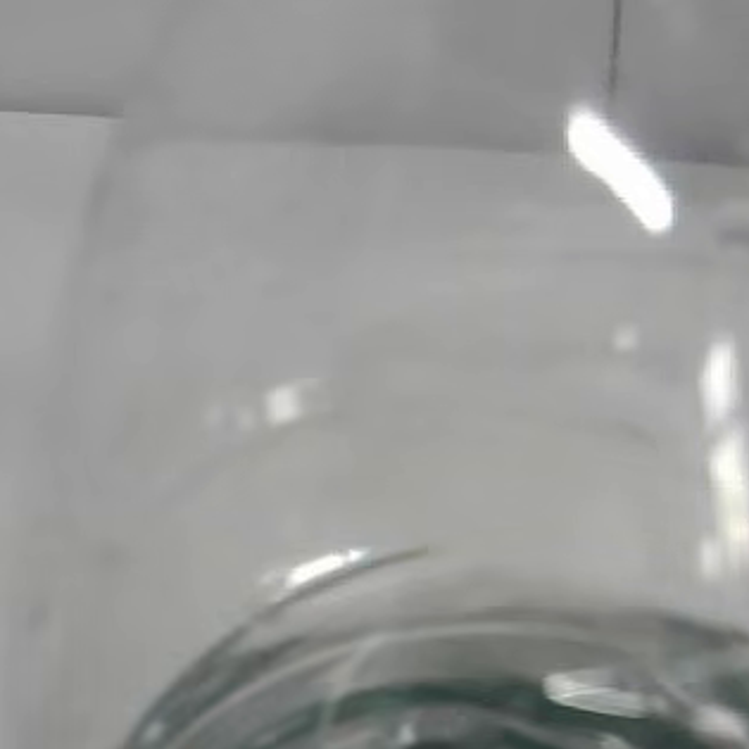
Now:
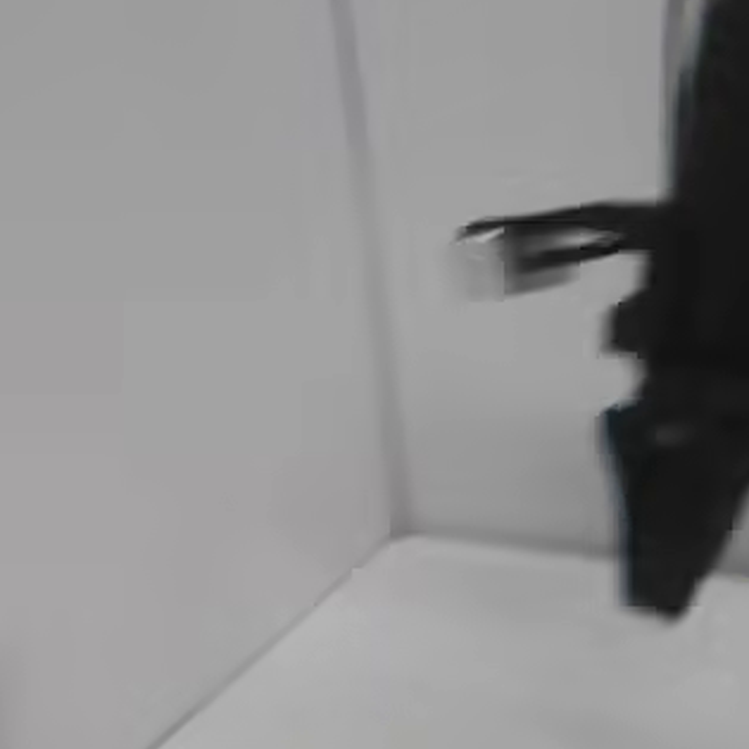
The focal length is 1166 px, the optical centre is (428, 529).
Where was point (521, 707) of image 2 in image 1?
[56, 233]
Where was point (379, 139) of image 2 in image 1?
out of view
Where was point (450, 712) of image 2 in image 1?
out of view
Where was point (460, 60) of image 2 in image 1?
out of view
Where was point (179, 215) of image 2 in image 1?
out of view
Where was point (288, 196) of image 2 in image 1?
out of view
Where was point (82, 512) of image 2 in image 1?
out of view
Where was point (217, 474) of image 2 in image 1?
out of view
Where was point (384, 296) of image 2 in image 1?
out of view
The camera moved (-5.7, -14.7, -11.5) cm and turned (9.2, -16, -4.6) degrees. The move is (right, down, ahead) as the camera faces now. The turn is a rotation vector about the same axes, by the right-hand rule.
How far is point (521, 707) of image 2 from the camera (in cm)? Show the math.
In image 1: (56, 233)
Lens distortion: small
With the camera's turn undone = (56, 233) rotated by (-9.2, 16, 4.6) degrees = (415, 422)
Disparity in y = 422 − 707 = -285 px
Pixels from centre = 422 − 529 = -107 px
Depth = (focal length × move down − pixels from centre × move ahead) ÷ disparity = (1166 × (-14.7) − (-107) × (-11.5)) ÷ (-285) = (-17140.2 − 1230.5) ÷ (-285) = -18370.7 ÷ (-285) = 64.5 cm
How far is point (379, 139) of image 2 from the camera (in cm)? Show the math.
In image 1: out of view, so can't triangulate
Estimated depth ≈ 79.9 cm
